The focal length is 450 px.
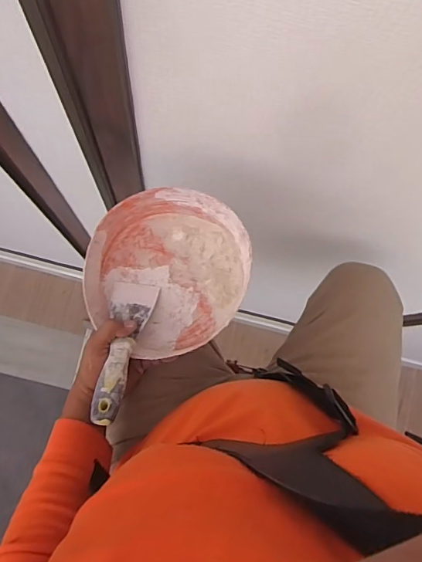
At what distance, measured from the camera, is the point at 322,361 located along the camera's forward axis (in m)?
0.67

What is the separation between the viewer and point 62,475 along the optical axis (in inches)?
19.32

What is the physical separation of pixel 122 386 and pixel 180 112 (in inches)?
13.48

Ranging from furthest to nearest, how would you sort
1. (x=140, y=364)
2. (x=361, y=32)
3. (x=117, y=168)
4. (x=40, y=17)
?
(x=117, y=168), (x=140, y=364), (x=40, y=17), (x=361, y=32)

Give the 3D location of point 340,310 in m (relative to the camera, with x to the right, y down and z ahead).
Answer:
(0.204, 0.047, 0.713)

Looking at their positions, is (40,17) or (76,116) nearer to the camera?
(40,17)

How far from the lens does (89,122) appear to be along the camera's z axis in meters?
0.66

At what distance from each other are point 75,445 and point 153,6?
1.479 feet

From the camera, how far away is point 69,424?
513mm

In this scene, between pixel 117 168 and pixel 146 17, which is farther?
pixel 117 168

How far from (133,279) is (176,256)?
6.6cm

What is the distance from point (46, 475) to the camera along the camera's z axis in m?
0.48

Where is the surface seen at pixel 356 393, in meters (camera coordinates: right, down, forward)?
(0.209, 0.162, 0.649)

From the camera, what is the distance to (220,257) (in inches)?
23.81

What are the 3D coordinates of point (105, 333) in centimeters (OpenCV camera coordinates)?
(-12.5, 6.2, 53.4)

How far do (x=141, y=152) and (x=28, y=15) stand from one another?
0.858 ft

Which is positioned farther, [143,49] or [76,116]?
[76,116]

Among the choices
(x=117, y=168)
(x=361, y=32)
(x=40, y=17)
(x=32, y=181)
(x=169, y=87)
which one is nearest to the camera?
(x=361, y=32)

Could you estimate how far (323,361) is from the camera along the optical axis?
0.67m

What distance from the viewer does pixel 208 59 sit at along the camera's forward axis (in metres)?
0.46

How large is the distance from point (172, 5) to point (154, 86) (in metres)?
0.14

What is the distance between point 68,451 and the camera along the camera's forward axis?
19.75 inches

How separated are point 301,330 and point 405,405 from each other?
2159 millimetres
